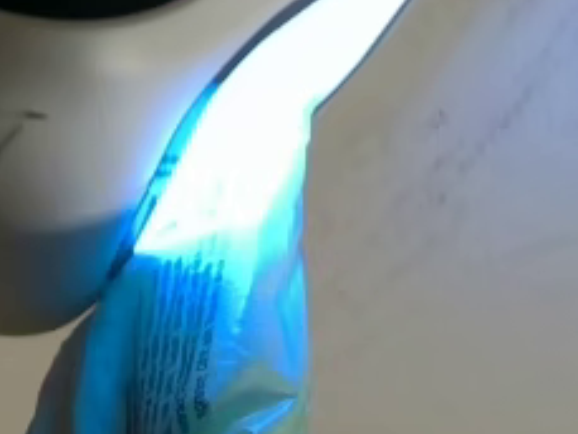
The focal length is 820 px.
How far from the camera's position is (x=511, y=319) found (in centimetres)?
31.3

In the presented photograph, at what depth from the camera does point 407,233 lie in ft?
0.980

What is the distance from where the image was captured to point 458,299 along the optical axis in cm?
31.4

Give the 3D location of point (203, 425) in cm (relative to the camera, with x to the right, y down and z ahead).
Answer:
(-1.0, 2.3, 8.9)

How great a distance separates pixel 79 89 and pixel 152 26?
0.033ft

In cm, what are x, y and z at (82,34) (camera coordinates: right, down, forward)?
(-2.1, -1.8, 8.0)

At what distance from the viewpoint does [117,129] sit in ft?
0.298

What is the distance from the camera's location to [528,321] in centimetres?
31.2

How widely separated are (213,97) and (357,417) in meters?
0.300

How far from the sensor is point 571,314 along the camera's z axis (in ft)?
0.995

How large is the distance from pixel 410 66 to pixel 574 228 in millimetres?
77

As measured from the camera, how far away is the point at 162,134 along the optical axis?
97 millimetres

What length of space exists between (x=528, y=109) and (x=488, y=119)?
12 millimetres

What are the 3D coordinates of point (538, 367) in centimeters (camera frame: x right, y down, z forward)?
(9.3, 5.8, 32.6)

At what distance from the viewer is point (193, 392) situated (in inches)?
3.62

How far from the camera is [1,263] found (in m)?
0.112

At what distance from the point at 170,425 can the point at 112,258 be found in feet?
0.096
